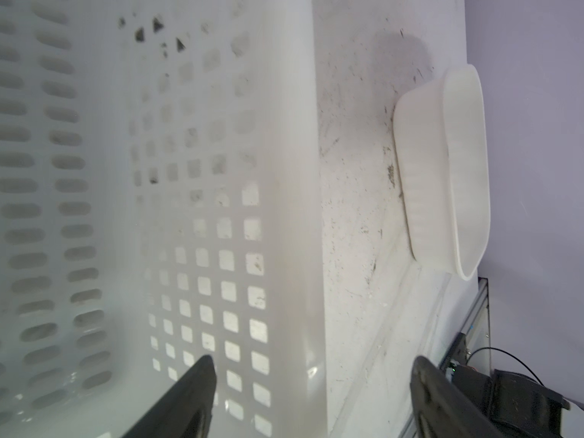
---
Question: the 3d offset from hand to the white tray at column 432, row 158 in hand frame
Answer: About 131 mm right, 22 mm up and 221 mm forward.

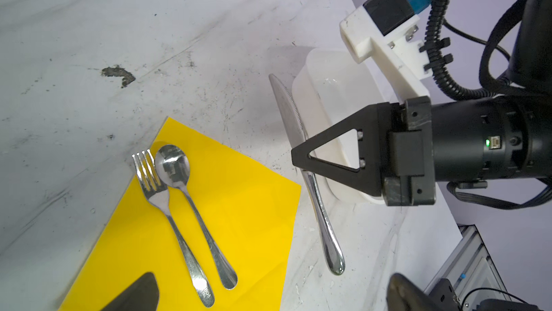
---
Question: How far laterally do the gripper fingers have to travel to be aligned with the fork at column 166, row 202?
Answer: Estimate: 115 mm left.

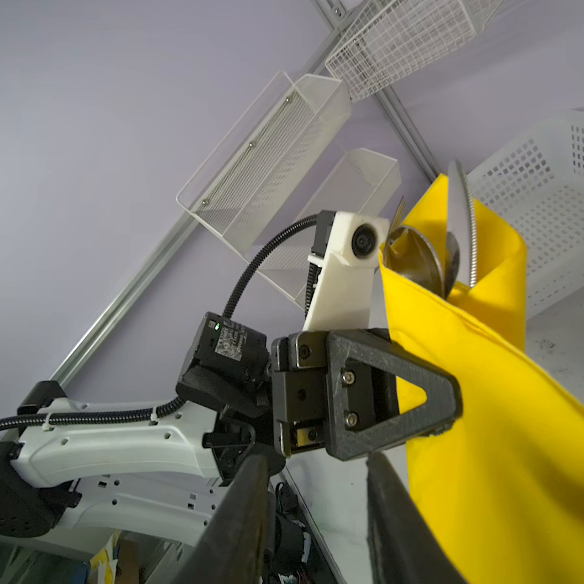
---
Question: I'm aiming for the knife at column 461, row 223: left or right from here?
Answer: Right, I think.

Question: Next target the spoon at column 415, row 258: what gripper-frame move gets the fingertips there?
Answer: 55 mm right, 23 mm up and 92 mm forward, gripper frame.

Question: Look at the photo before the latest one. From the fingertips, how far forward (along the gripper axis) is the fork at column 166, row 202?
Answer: The fork at column 166, row 202: 142 mm.

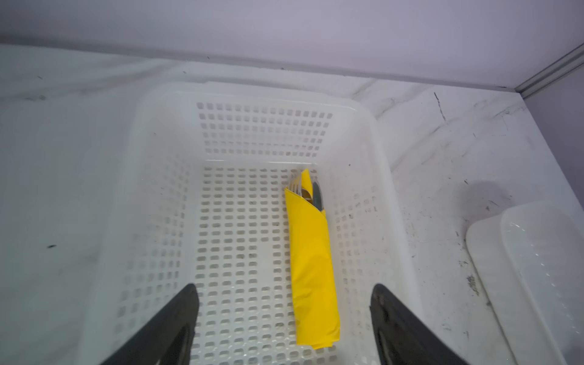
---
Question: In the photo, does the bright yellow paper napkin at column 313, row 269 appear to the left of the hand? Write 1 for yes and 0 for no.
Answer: 0

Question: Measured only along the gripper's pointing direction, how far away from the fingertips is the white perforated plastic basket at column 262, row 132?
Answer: 209 mm forward.

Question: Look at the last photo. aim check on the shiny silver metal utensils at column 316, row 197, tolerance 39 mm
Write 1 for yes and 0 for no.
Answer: 0

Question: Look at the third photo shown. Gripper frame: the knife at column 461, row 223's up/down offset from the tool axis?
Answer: Moving 43 mm up aligns it.

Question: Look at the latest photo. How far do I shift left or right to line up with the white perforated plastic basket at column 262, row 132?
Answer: 28 mm left, roughly.

